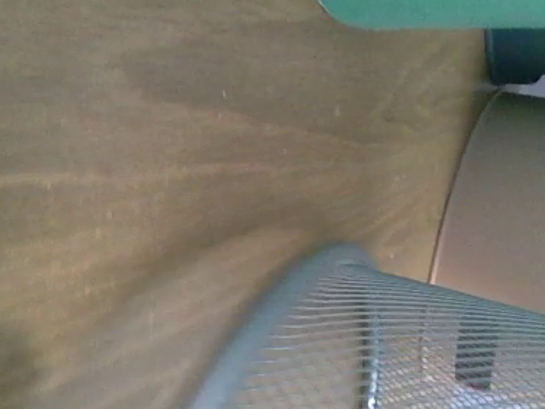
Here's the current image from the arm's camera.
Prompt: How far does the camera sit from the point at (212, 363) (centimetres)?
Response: The point at (212, 363) sits about 14.6 cm away.

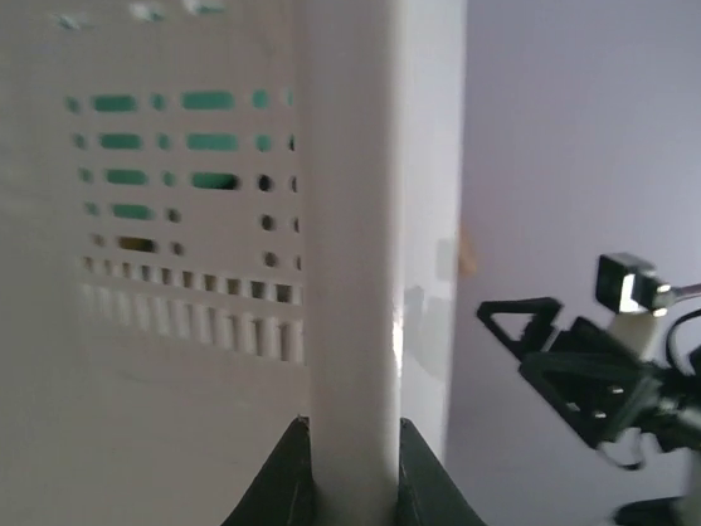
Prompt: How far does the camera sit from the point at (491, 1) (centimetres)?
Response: The point at (491, 1) sits about 76.3 cm away.

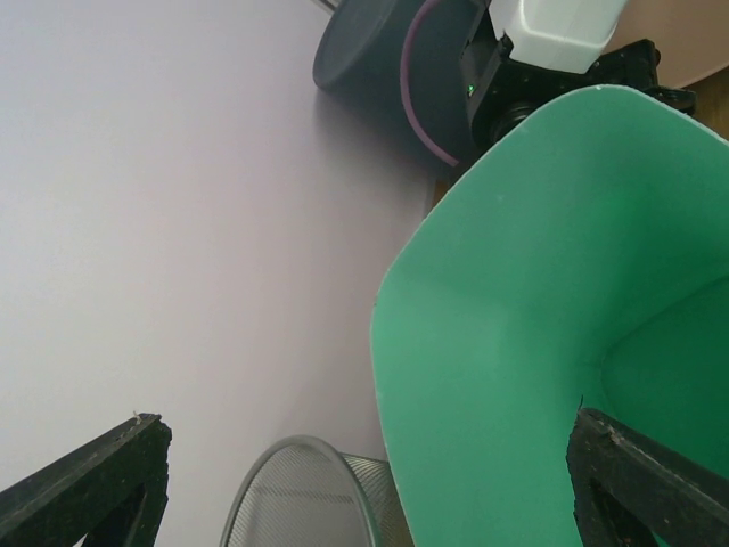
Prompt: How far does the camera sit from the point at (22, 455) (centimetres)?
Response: The point at (22, 455) sits about 41.6 cm away.

